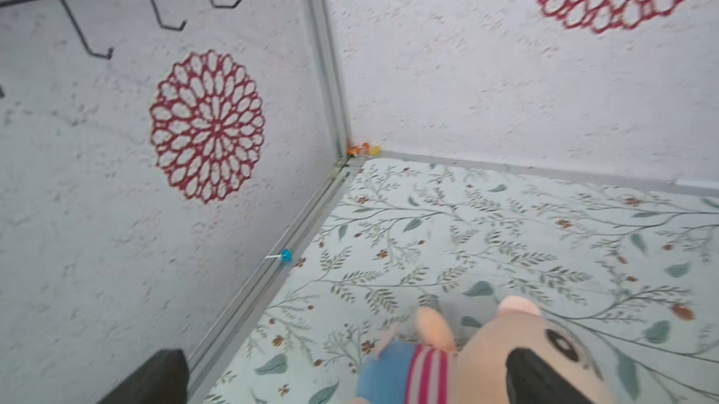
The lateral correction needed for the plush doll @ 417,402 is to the right.
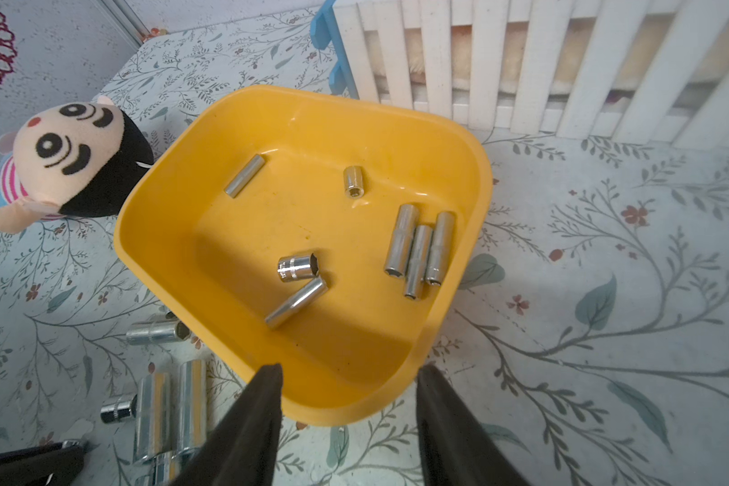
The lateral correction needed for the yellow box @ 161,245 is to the left.
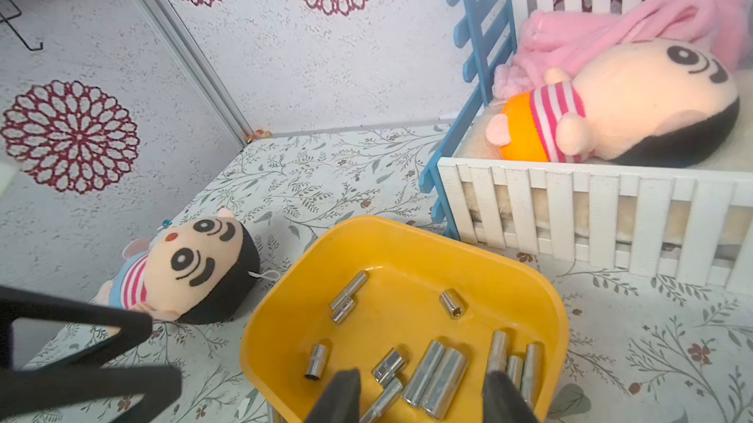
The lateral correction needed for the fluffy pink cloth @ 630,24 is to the right.
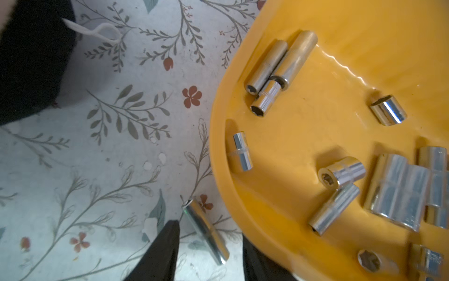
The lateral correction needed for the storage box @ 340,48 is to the right.
